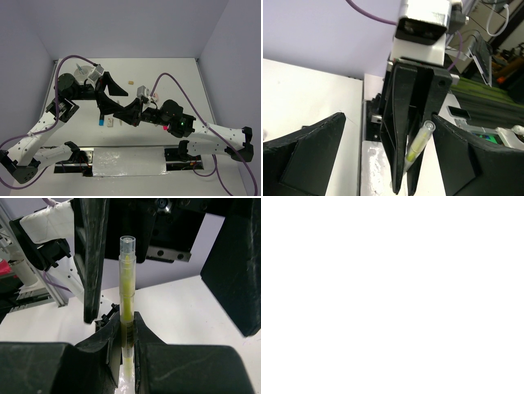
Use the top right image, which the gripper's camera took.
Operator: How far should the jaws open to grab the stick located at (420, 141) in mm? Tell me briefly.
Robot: Maybe 10 millimeters.
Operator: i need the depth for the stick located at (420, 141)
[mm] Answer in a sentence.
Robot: It's roughly 123 millimeters from the lens.
